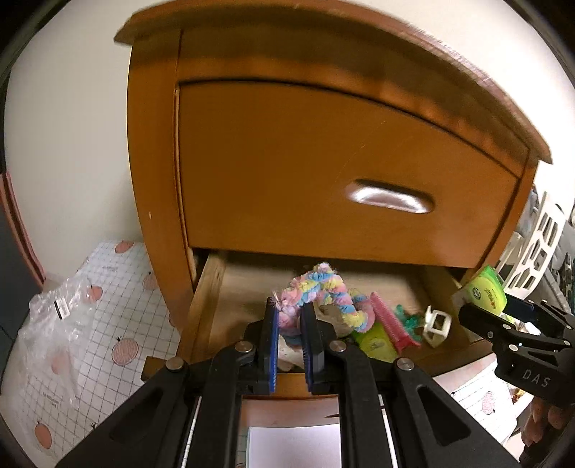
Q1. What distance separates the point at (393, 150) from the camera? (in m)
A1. Roughly 0.142 m.

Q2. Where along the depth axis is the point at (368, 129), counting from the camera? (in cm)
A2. Roughly 13.1 cm.

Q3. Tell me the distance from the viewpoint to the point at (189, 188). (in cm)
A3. Roughly 14.6 cm.

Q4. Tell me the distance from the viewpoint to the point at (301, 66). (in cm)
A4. Roughly 10.1 cm.

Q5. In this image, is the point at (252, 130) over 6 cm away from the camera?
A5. Yes.

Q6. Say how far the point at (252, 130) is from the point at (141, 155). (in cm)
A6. Roughly 8.0 cm.

